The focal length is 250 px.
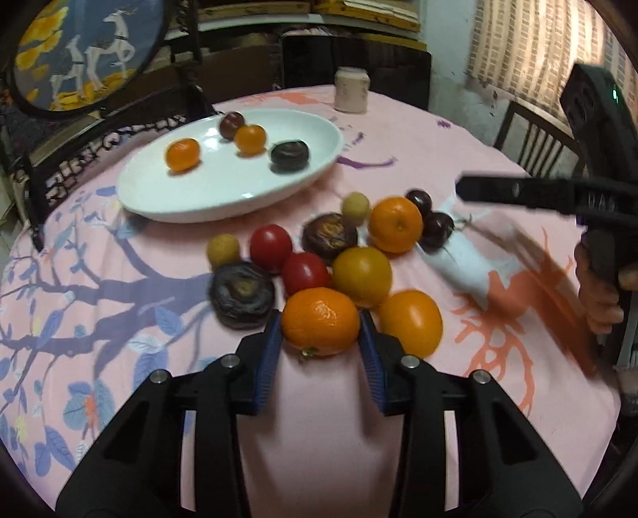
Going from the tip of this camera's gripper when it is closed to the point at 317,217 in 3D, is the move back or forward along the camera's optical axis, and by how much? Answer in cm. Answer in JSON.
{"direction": "forward", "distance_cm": 4.4}

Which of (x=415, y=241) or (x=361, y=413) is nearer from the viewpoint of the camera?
(x=361, y=413)

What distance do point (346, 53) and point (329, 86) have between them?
5.741 ft

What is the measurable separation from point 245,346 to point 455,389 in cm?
8.1

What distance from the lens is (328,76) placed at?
2.005 meters

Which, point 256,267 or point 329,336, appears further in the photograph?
point 256,267

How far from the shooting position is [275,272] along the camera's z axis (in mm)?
152

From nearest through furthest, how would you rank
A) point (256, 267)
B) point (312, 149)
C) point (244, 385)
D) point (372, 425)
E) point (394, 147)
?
point (244, 385)
point (372, 425)
point (256, 267)
point (312, 149)
point (394, 147)

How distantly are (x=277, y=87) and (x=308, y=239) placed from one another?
1139 millimetres

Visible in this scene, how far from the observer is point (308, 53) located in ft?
6.750

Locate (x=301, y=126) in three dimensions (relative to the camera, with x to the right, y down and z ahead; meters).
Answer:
(-0.024, -0.170, 0.298)

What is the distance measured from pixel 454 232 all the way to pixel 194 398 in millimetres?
223

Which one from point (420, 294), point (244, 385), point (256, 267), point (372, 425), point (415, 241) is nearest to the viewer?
point (244, 385)

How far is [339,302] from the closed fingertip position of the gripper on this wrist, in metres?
0.024

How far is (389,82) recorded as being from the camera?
150.0 centimetres

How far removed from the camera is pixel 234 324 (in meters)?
0.126

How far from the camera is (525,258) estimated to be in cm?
17.7

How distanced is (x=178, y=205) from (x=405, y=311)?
0.212 metres

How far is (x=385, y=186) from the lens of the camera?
0.787 feet

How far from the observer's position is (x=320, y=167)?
0.616ft

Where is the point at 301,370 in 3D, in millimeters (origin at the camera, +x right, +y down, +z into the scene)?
(-9, 63, 121)

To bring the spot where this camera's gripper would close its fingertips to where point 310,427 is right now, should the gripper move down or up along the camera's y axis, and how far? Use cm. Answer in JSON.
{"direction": "down", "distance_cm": 5.2}

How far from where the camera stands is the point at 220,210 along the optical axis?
0.159 meters

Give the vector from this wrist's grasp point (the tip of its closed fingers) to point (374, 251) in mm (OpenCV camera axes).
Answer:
(32, -36, 10)

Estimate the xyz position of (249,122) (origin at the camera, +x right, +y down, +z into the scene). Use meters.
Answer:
(-0.104, -0.192, 0.316)

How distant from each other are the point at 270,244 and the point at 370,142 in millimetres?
246

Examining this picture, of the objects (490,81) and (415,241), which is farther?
(490,81)
